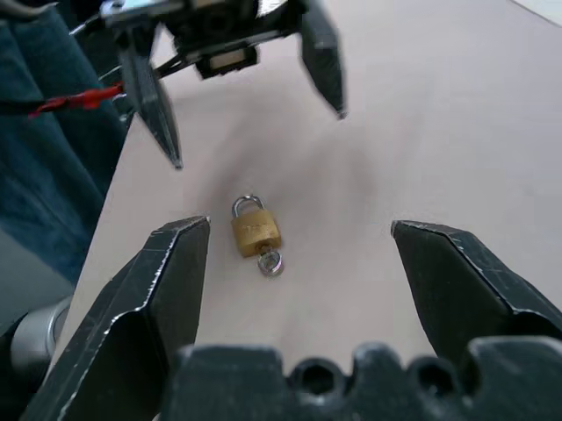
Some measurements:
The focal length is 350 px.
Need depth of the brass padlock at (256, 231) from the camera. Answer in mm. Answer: 201 millimeters from the camera.
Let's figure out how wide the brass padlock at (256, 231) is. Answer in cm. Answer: Maybe 2.5 centimeters.
